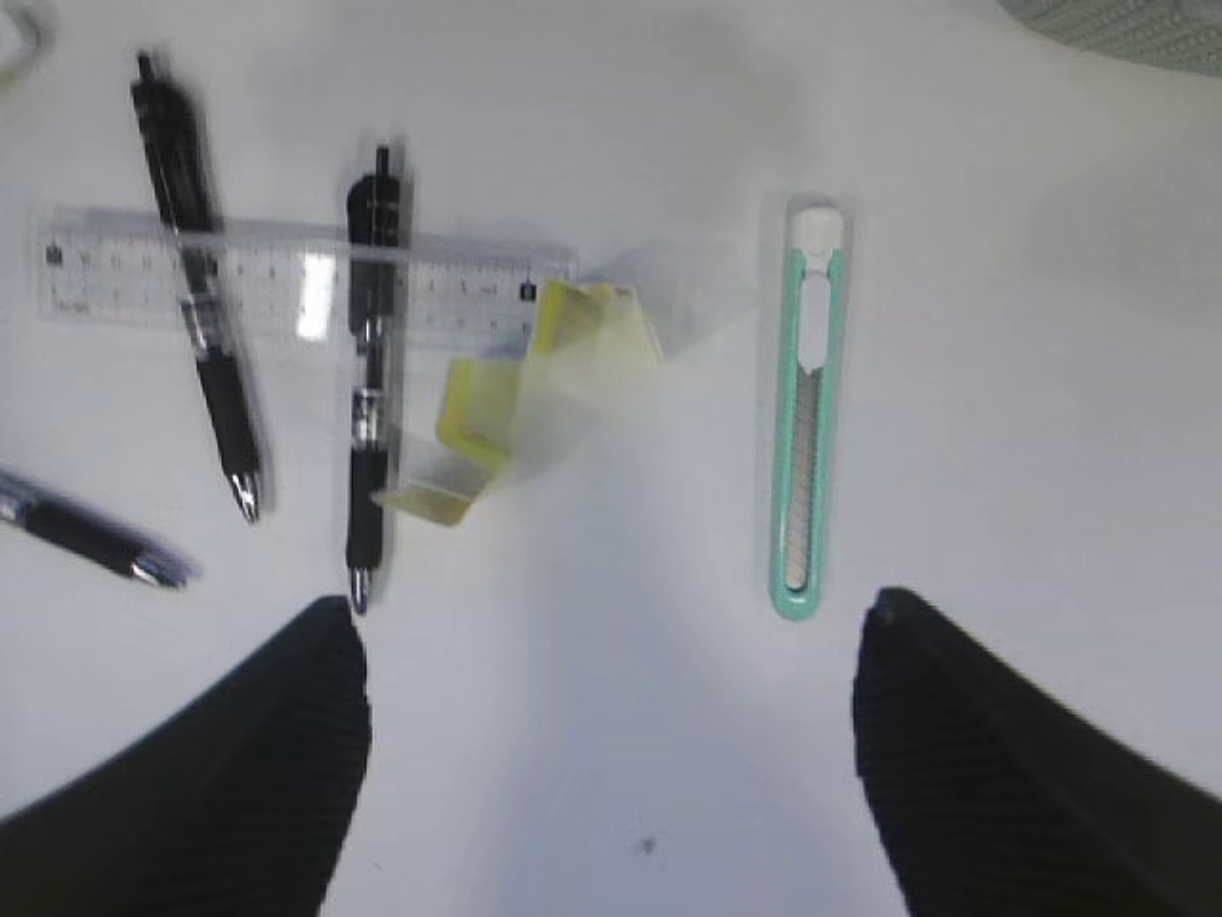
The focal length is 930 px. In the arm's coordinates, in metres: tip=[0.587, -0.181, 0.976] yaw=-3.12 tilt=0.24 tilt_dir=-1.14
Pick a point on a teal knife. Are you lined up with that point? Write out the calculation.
Teal knife: at (810, 411)
Going straight down, the gripper lands at: (651, 389)
Offset right in the image ≈ 0.050 m
Offset up in the image ≈ -0.005 m
Image right, in the arm's axes = (cos(yaw), sin(yaw)) = (cos(-3.12), sin(-3.12)) = (-1.000, -0.022)
Image up, in the arm's axes = (-sin(yaw), cos(yaw)) = (0.022, -1.000)
Move = offset right × image right + offset up × image up = 0.050 × (-1.000, -0.022) + (-0.005) × (0.022, -1.000) = (-0.050, 0.004) m
New position = tip + move = (0.587, -0.181) + (-0.050, 0.004) = (0.537, -0.177) m
Length of the move = √((-0.050)² + 0.004²) = 0.050 m
Lined up (within 0.02 m)? 0.050 ≥ 0.02, so no
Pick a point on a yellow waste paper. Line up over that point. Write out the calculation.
Yellow waste paper: at (516, 390)
Going straight down, the gripper lands at: (651, 389)
Offset right in the image ≈ -0.044 m
Offset up in the image ≈ -0.001 m
Image right, in the arm's axes = (cos(yaw), sin(yaw)) = (cos(-3.12), sin(-3.12)) = (-1.000, -0.022)
Image up, in the arm's axes = (-sin(yaw), cos(yaw)) = (0.022, -1.000)
Move = offset right × image right + offset up × image up = -0.044 × (-1.000, -0.022) + (-0.001) × (0.022, -1.000) = (0.044, 0.002) m
New position = tip + move = (0.587, -0.181) + (0.044, 0.002) = (0.631, -0.179) m
Length of the move = √(0.044² + 0.002²) = 0.044 m
Lined up to begin with (within 0.02 m)? 0.044 ≥ 0.02, so no
